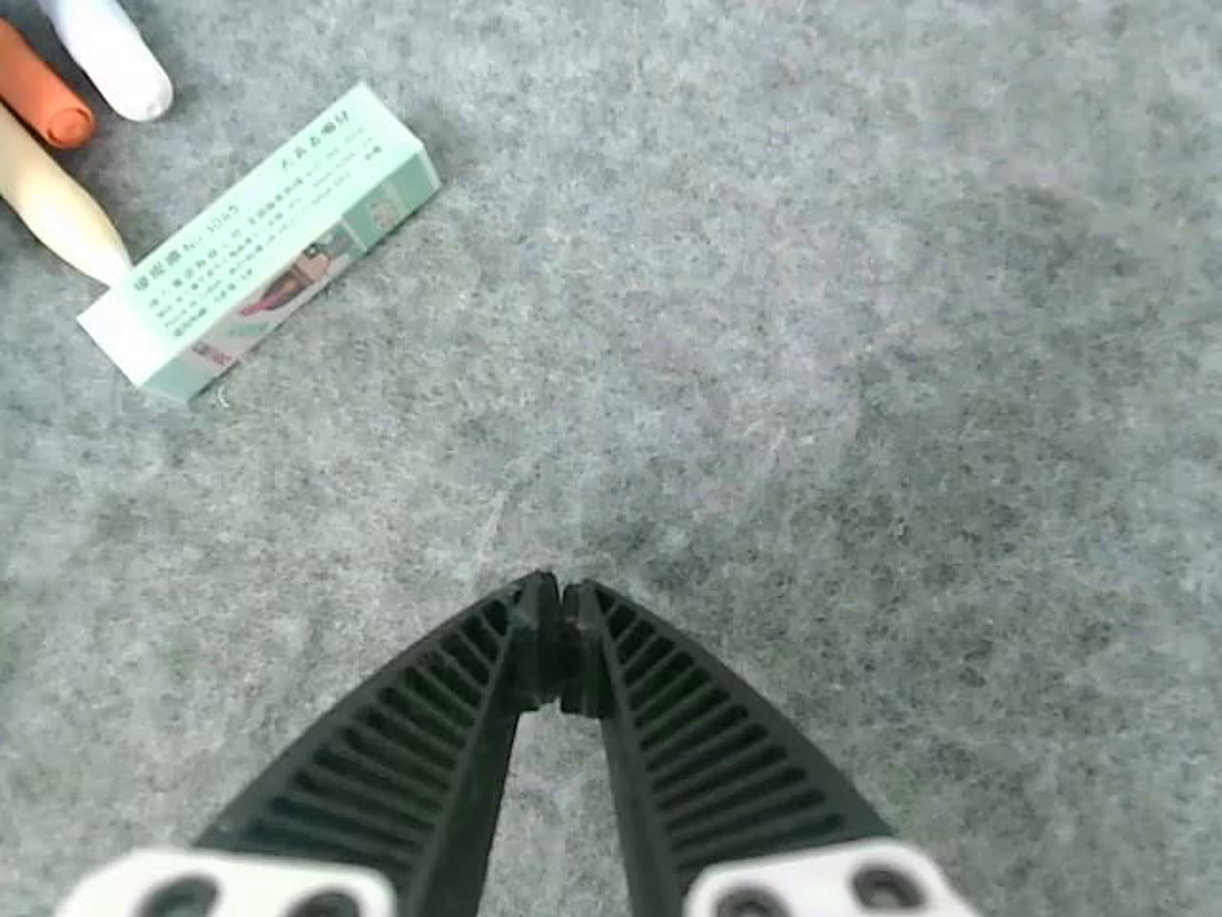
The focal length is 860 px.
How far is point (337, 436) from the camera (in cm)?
14.5
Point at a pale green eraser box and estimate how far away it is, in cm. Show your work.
Location: (260, 237)
Endpoints: (121, 368), (408, 128)
Size in the image = √((408 − 121)² + (368 − 128)²) = 374 px
Real size ≈ 5.8 cm
Depth = focal length × real size / size in the image = 860 × 5.8 / 374 = 13.3 cm
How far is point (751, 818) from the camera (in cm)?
8.5
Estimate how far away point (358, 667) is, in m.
0.138
